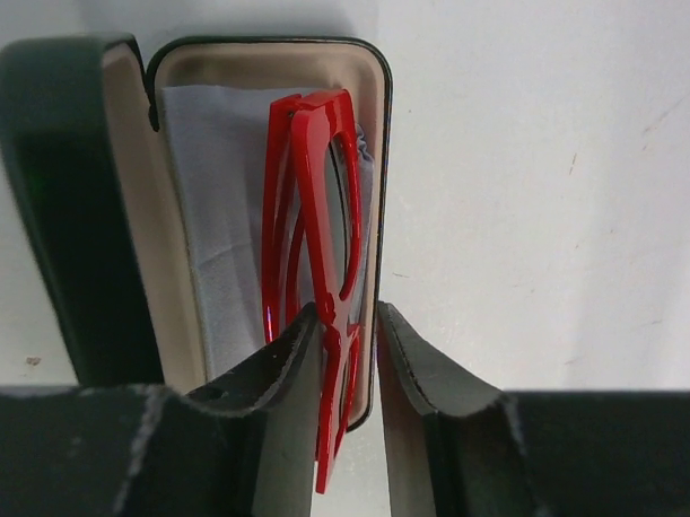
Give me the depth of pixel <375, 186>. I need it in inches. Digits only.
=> 6.3
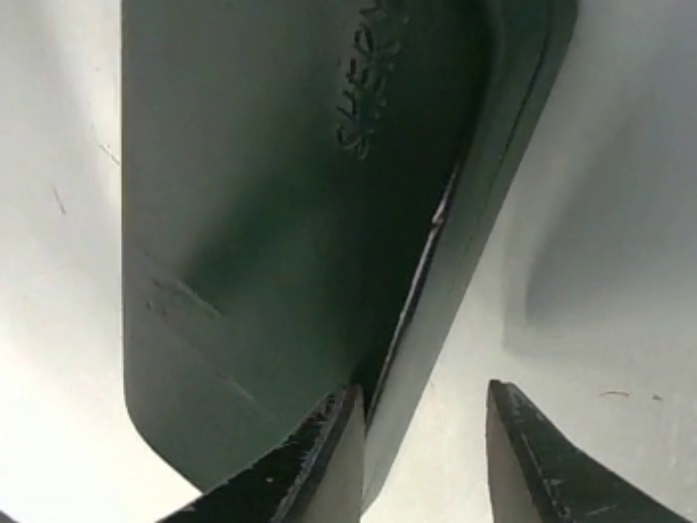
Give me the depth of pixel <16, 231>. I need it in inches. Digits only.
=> 10.9
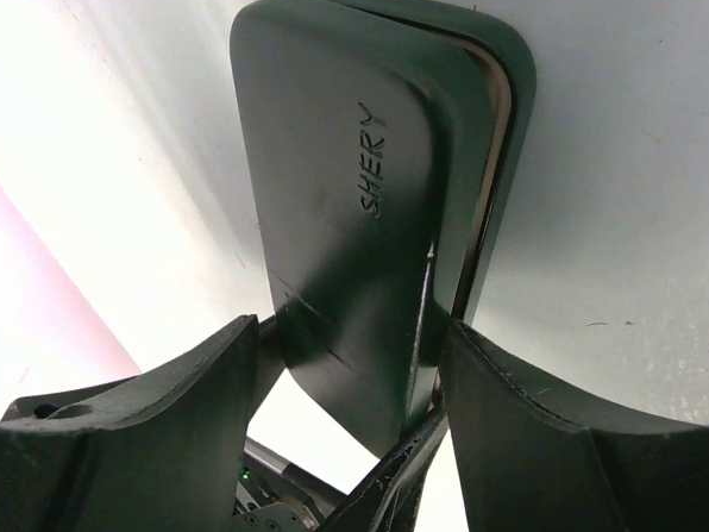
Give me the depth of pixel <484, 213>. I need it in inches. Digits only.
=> 4.4
